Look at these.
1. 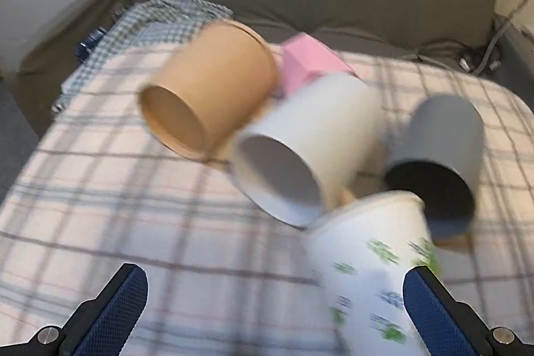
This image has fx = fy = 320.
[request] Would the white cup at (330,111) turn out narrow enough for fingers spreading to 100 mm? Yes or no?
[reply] Yes.
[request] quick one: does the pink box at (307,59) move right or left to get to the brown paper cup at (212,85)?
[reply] Left.
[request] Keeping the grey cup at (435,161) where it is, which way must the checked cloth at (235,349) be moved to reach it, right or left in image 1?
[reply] Right.
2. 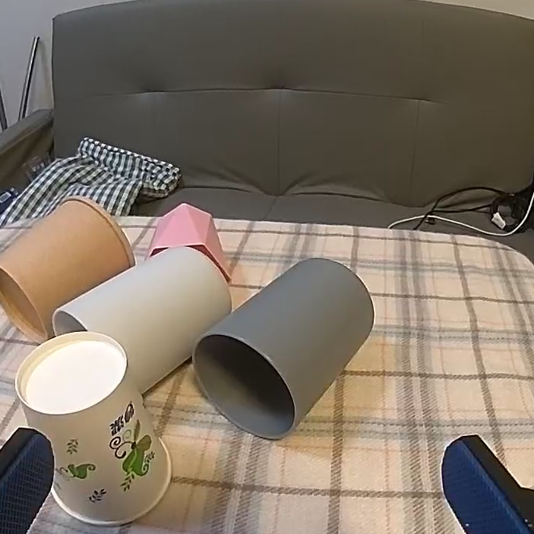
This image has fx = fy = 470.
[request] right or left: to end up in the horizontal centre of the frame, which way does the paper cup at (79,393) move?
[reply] Right.
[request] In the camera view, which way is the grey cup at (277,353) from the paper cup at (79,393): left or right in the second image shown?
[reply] Right.
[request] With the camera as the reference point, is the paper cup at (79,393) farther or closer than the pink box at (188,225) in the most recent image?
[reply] Closer.
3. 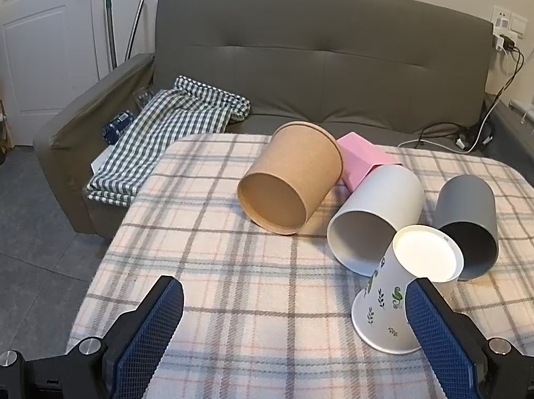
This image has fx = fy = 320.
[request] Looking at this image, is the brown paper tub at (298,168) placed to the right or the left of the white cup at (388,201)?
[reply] Left.
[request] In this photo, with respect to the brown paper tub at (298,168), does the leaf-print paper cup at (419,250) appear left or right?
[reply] Right.
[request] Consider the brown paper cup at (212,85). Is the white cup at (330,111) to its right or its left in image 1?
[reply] Right.
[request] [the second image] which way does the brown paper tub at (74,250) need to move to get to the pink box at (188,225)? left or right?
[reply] Right.
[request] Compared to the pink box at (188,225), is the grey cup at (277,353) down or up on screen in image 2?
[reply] Down.
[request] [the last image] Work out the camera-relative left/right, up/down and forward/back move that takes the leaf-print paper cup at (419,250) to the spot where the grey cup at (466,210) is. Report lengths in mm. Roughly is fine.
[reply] Right 72 mm, up 23 mm and forward 61 mm.
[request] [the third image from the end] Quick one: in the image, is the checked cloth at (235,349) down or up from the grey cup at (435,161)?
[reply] Down.
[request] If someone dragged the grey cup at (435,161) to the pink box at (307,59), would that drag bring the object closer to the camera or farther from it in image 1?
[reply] Farther.
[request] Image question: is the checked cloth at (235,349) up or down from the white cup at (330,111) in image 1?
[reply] Down.
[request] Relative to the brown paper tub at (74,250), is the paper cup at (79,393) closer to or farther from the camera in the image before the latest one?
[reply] Closer.
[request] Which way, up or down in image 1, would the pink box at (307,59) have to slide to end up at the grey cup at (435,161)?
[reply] Down.
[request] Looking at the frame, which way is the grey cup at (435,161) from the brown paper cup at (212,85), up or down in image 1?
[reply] Down.
